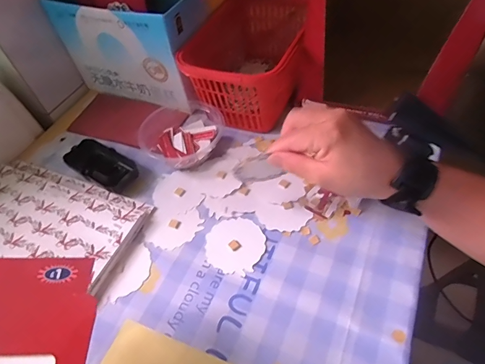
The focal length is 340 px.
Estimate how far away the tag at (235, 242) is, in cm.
39.9
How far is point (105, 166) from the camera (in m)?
0.463
